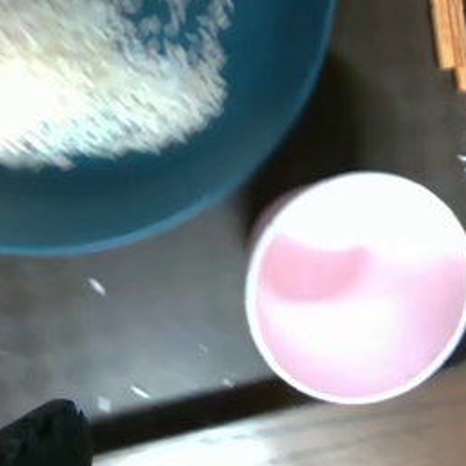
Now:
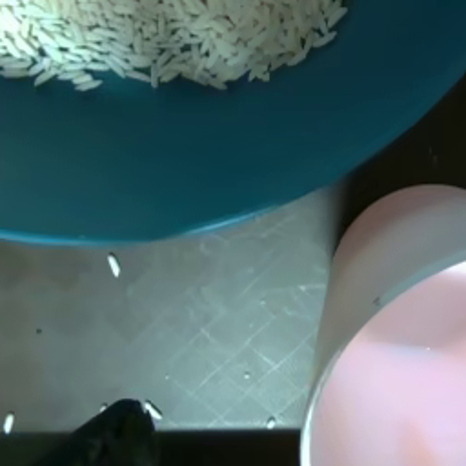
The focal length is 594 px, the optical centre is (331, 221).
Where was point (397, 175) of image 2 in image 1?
[280, 189]
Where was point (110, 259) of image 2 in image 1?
[93, 282]
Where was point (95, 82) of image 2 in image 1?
[73, 164]
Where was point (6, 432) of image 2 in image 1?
hidden
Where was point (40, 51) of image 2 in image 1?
[33, 149]
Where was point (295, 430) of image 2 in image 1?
[246, 382]
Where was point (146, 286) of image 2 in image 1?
[124, 297]
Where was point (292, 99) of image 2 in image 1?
[203, 149]
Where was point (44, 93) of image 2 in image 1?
[40, 174]
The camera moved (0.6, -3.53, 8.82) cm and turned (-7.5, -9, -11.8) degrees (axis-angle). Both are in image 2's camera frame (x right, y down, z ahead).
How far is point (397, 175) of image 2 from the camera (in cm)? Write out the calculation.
Same point in image 1: (280, 189)
Lens distortion: small
Corrected for the turn = (280, 189) rotated by (7.5, 9, 11.8) degrees = (389, 110)
Parallax in y = 110 - 175 = -65 px
Pixels from centre = 110 - 221 = -111 px
Depth = (focal length * move down - pixels from centre * move ahead) / parallax = (594 * (-3.53) - (-111) * 8.82) / (-65) = (-2096.82 - (-979.02)) / (-65) = -1117.8 / (-65) = 17.2 cm
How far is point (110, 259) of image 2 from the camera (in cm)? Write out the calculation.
Same point in image 1: (93, 282)
Lens distortion: small
Corrected for the turn = (93, 282) rotated by (7.5, 9, 11.8) degrees = (196, 165)
Parallax in y = 165 - 259 = -94 px
Pixels from centre = 165 - 221 = -56 px
Depth = (focal length * move down - pixels from centre * move ahead) / parallax = (594 * (-3.53) - (-56) * 8.82) / (-94) = (-2096.82 - (-493.92)) / (-94) = -1602.9 / (-94) = 17.1 cm
